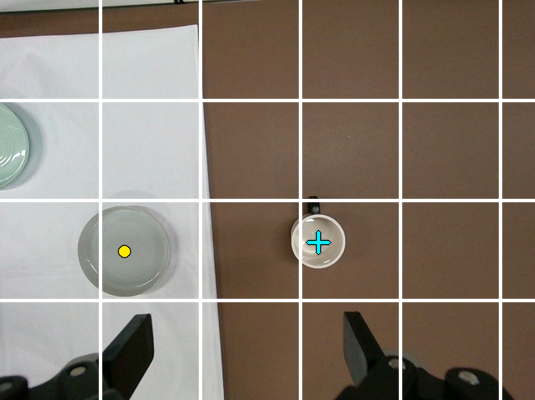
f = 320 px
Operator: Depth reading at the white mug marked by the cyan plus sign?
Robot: The camera is 649 millimetres from the white mug marked by the cyan plus sign.
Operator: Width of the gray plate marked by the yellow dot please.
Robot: About 184 millimetres across.
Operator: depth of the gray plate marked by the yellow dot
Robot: 648 millimetres.
